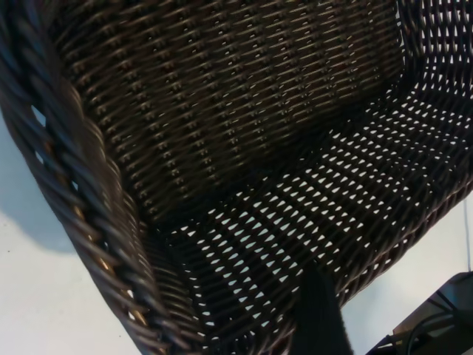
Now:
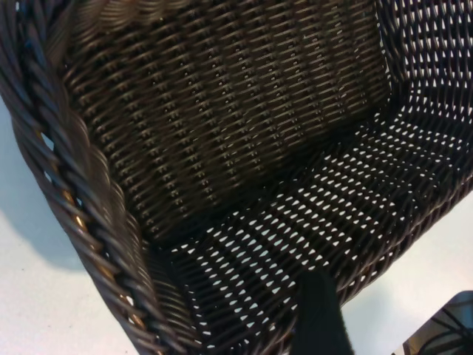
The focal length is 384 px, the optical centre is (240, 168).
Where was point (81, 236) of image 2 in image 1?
[78, 226]
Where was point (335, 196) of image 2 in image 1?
[345, 178]
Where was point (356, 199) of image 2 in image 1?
[368, 182]
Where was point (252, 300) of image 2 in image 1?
[258, 289]
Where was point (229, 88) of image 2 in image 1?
[236, 58]
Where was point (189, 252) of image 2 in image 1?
[189, 235]
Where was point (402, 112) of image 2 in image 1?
[415, 89]
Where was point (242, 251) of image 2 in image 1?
[246, 235]
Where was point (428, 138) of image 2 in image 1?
[442, 118]
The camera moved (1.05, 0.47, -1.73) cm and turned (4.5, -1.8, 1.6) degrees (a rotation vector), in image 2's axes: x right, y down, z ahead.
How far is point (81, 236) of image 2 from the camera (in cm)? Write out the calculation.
Match in image 1: (78, 226)
Lens distortion: small
Without the rotation = (78, 226) rotated by (-4.5, 1.8, -1.6) degrees = (92, 261)
Parallax in y = 261 - 236 = 25 px
Pixels from centre = 261 - 168 = 93 px
Depth = (focal length · move down - pixels from centre · move ahead) / parallax = (384 · 0.47 - 93 · (-1.73)) / 25 = (180.48 - (-160.89)) / 25 = 341.37 / 25 = 13.7 cm
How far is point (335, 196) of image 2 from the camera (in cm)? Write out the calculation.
Match in image 1: (345, 178)
Lens distortion: small
Without the rotation = (345, 178) rotated by (-4.5, 1.8, -1.6) degrees = (359, 205)
Parallax in x = 359 - 335 = 24 px
Pixels from centre = 359 - 240 = 119 px
Depth = (focal length · move right - pixels from centre · move ahead) / parallax = (384 · 1.05 - 119 · (-1.73)) / 24 = (403.2 - (-205.87)) / 24 = 609.07 / 24 = 25.4 cm
